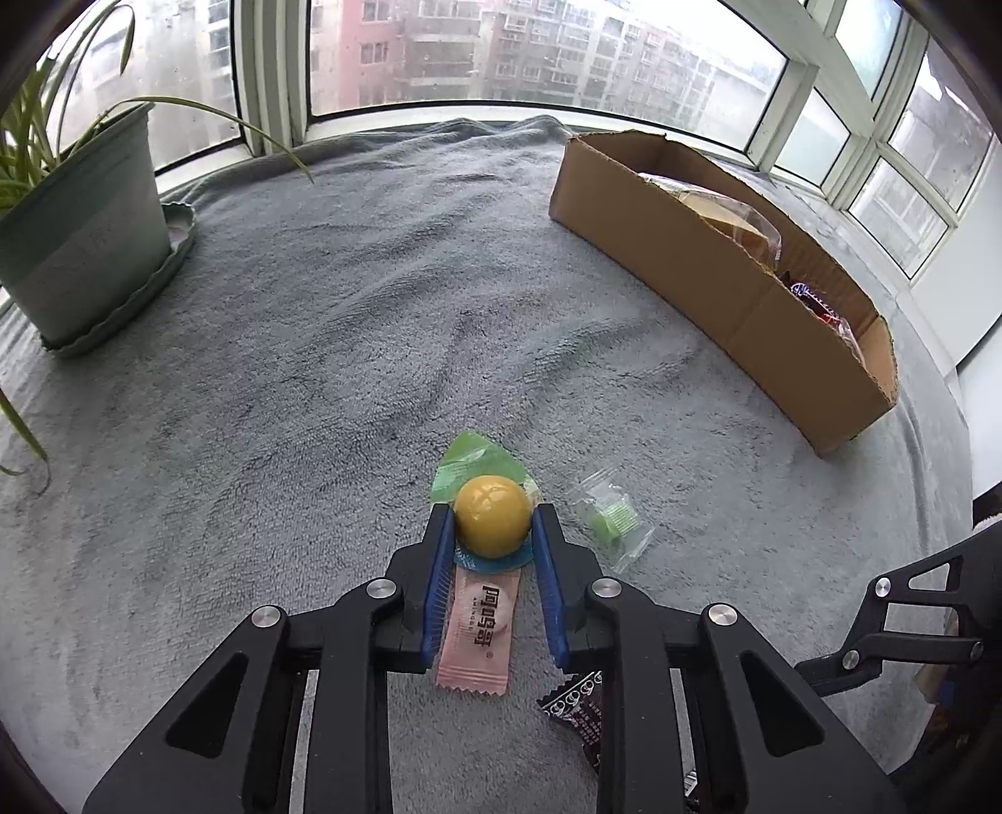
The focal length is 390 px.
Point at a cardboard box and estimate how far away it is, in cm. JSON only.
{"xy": [798, 360], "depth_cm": 15.8}
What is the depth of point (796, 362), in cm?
16.0
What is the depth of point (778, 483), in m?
0.16
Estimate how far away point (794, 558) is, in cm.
13.8
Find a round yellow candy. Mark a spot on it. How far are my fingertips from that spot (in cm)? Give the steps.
Where the fingertips would meet: at (493, 517), depth ≈ 13.1 cm
Round yellow candy: at (492, 507), depth ≈ 11.4 cm
Forward = object depth − fingertip depth = 11.4 − 13.1 = -1.7 cm
Right of the fingertips ≈ 0.0 cm
Down from the fingertips ≈ -0.8 cm
Straight-line distance = √(forward² + right² + down²) = √((-1.7)² + 0.0² + (-0.8)²) = 1.9 cm
